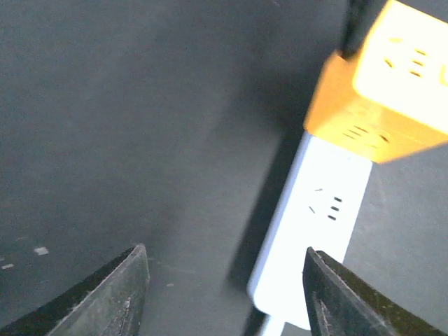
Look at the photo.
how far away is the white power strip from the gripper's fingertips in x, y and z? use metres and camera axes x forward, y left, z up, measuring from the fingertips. (0.079, -0.061, 0.014)
